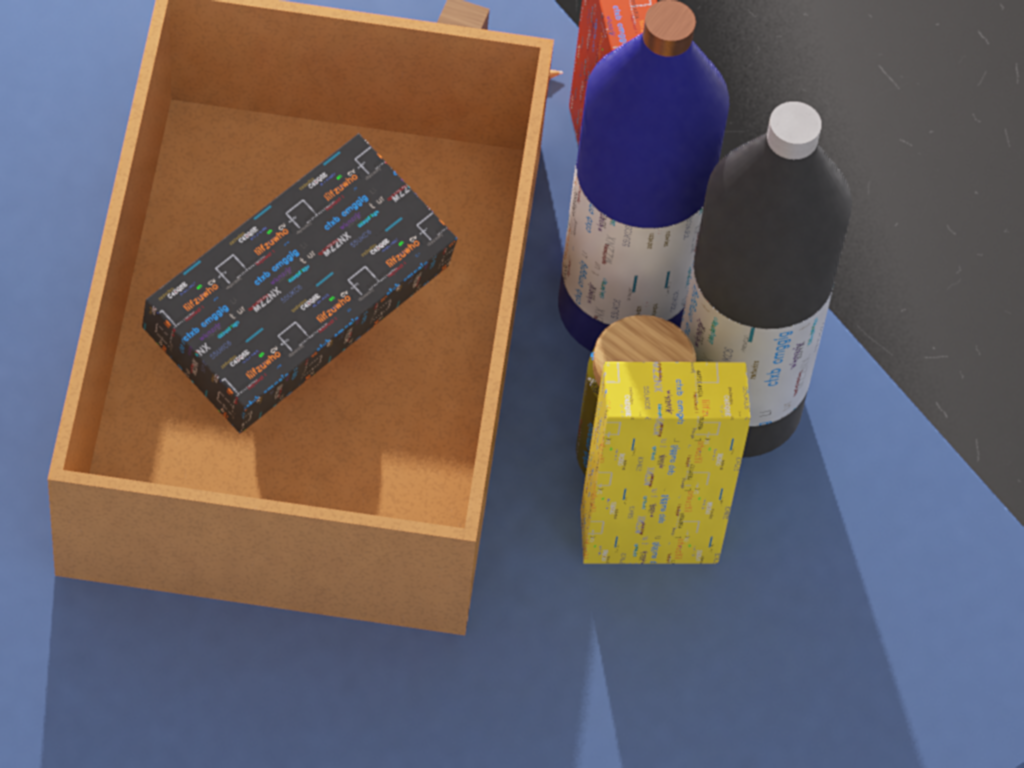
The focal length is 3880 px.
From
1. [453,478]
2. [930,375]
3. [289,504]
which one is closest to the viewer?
[289,504]

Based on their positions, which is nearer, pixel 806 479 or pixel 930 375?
pixel 806 479

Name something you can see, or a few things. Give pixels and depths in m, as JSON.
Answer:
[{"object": "bottle", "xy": [641, 177], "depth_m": 2.368}]

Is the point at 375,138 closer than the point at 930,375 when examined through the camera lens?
Yes

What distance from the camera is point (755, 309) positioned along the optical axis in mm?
2363

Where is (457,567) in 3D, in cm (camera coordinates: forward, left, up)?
(235.8, 3.3, -11.1)

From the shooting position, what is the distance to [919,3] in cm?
381.9

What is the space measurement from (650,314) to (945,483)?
22.0 centimetres

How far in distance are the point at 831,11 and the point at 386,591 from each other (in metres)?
1.545

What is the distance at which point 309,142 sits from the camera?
2.617 m

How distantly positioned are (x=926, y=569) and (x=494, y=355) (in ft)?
1.039

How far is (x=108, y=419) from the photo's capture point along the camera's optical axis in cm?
249.3

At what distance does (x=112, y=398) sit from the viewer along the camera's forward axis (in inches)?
98.48

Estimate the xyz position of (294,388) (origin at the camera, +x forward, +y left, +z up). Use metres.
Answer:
(2.431, 0.136, -0.003)

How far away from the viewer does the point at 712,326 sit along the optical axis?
7.877 feet

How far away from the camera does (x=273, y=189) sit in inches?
102.17

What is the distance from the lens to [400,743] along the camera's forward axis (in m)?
2.388

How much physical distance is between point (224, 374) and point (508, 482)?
0.217m
